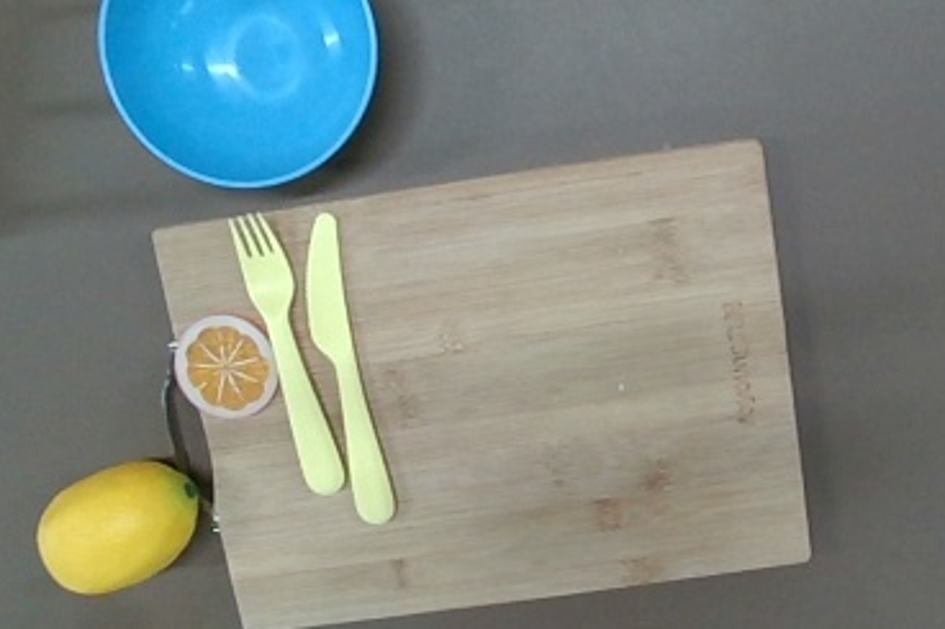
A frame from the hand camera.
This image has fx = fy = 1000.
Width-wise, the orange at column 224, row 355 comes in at 5.6 cm.
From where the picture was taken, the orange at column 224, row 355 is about 54.2 cm away.
